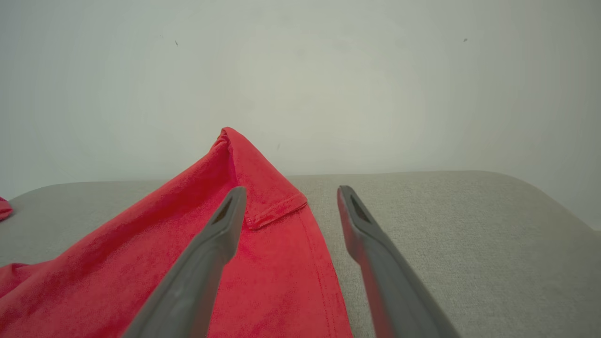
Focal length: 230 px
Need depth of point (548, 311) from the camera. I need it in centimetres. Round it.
18 cm or so.
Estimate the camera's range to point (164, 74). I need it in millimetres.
It's roughly 497 mm from the lens.
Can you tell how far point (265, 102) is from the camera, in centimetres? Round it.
Depth: 50 cm.
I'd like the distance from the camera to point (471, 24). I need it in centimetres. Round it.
About 39 cm.
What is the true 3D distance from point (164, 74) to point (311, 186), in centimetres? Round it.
Approximately 41 cm.
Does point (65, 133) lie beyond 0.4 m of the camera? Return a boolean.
true
